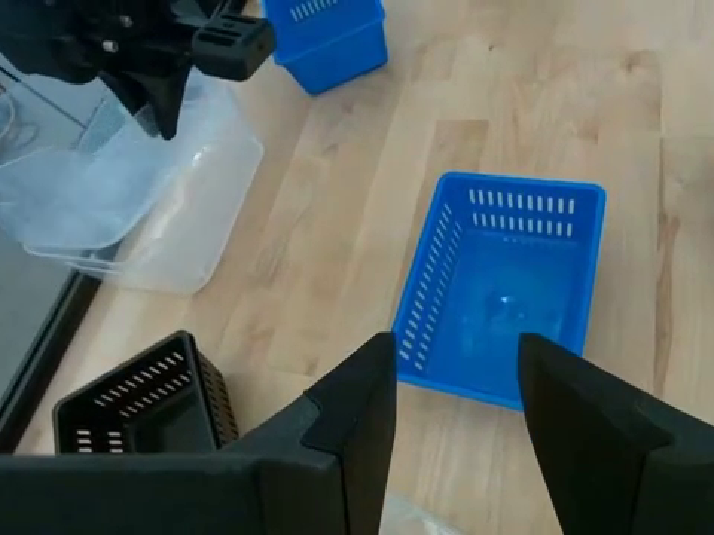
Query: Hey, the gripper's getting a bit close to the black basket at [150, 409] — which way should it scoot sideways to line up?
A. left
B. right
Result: A
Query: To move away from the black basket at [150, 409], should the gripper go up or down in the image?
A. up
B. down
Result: A
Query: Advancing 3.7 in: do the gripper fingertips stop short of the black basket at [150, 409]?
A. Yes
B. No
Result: A
